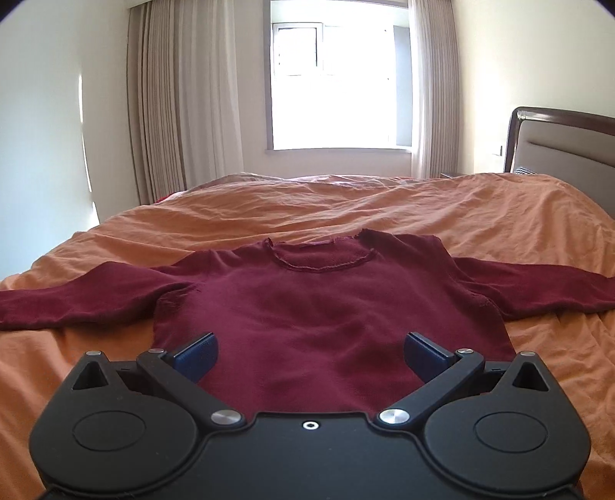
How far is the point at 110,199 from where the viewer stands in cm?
194.9

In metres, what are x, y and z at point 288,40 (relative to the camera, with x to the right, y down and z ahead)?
(-0.264, -2.648, 2.621)

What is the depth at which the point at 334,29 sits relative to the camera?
2571 mm

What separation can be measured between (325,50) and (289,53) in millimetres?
428

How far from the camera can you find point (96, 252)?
40.7 cm

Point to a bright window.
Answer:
[334, 77]

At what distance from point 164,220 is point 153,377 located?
1.846 ft

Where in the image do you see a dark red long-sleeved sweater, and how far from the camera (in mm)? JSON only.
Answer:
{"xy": [308, 304], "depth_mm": 328}

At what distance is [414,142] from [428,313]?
2698 millimetres

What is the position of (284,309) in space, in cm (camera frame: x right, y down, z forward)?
(-3.1, 5.2, 32.7)

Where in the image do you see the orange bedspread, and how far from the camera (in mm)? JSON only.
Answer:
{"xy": [346, 208], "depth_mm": 636}

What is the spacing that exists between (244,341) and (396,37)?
365.8 centimetres

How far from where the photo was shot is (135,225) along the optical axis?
529 millimetres

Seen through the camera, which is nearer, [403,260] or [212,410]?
[212,410]

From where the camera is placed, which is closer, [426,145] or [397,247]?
[397,247]

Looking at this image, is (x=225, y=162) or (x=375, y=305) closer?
(x=375, y=305)

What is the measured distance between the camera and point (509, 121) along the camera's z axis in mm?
1578

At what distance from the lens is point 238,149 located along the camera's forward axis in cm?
241.5

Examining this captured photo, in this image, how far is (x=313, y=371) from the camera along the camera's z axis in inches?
9.22

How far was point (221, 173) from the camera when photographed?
2.47m
